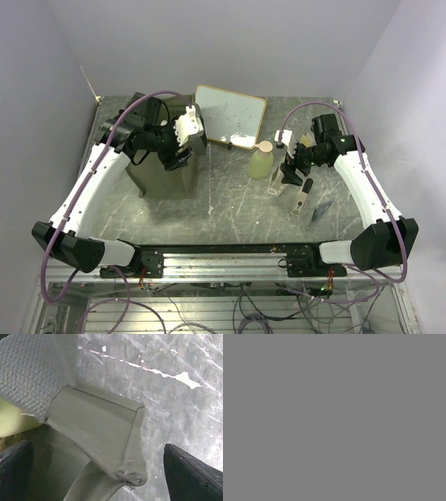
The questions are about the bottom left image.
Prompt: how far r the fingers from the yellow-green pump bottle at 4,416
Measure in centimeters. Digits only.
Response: 19.0

